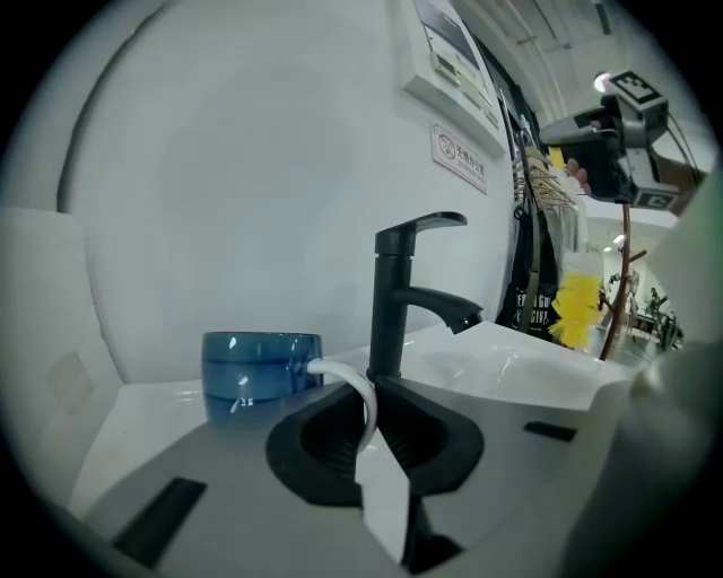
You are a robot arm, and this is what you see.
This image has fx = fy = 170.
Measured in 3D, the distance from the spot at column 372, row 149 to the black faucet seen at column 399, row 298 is 25.9 centimetres.
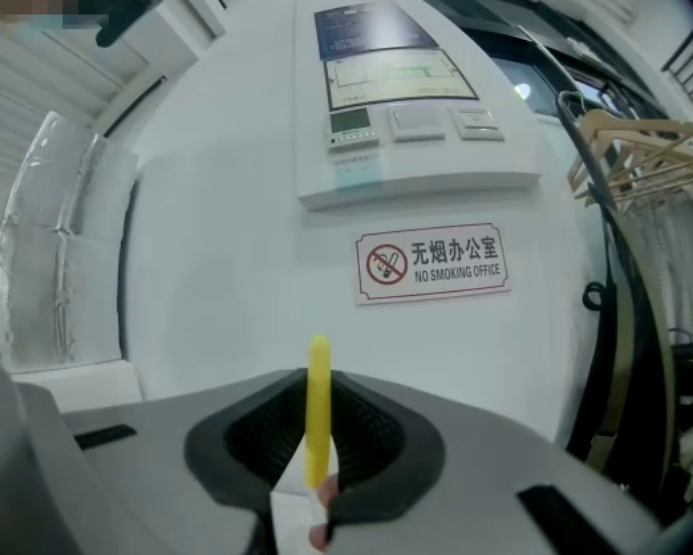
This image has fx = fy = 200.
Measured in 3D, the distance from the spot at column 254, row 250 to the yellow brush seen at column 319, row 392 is 32.7 centimetres.
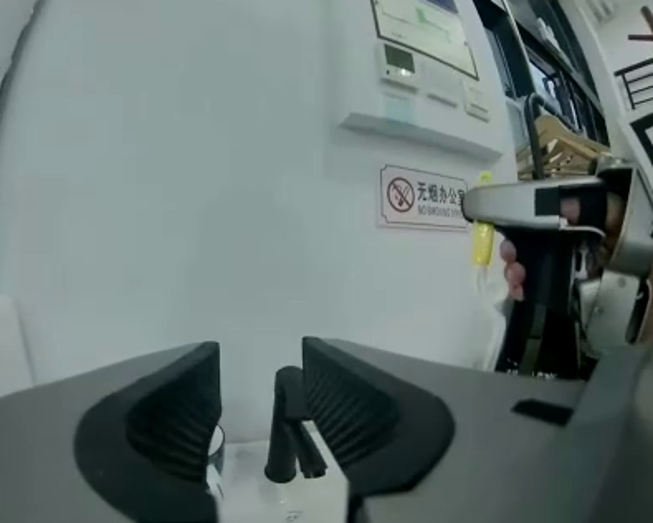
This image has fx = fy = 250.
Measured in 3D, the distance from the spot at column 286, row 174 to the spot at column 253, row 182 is 5.6 centimetres.
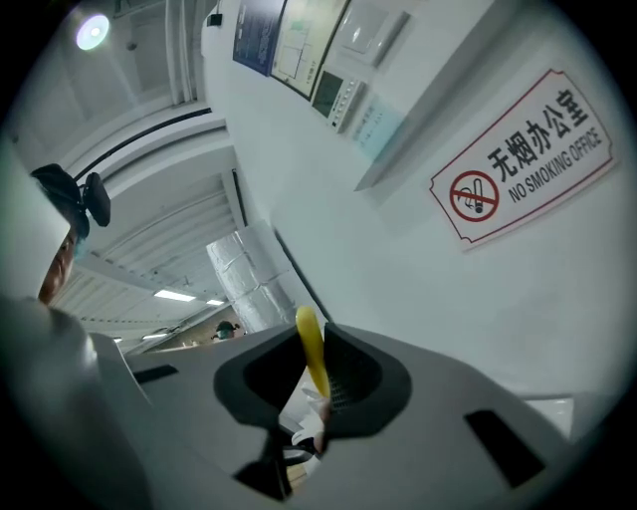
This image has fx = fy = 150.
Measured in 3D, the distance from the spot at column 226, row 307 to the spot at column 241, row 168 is 587.4 centimetres.
